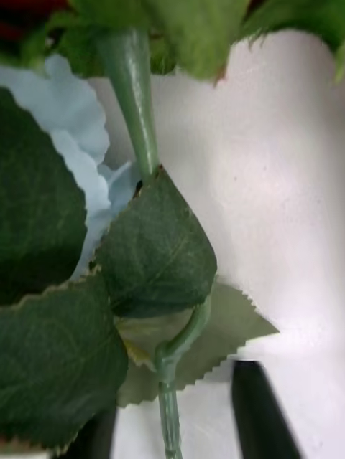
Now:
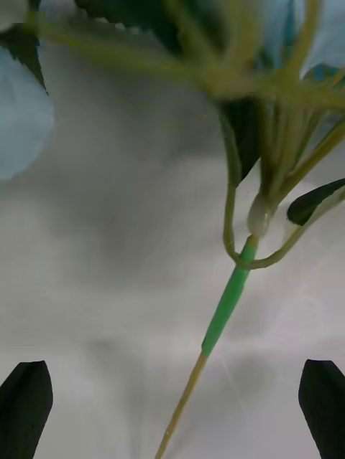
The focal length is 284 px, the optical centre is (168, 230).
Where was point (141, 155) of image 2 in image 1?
out of view
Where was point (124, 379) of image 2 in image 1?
out of view
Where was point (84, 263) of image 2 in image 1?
out of view
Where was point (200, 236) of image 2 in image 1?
out of view
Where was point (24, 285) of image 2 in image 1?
out of view
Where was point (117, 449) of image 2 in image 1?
out of view
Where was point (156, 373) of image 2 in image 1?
out of view
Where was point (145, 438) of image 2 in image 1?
out of view
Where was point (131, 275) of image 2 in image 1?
out of view
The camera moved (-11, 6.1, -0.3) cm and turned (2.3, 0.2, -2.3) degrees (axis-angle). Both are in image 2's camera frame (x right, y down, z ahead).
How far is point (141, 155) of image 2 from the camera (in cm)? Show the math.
Same point in image 1: out of view, so can't triangulate
Depth ≈ 10.7 cm
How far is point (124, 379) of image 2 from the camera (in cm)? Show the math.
Same point in image 1: out of view, so can't triangulate
Depth ≈ 13.0 cm
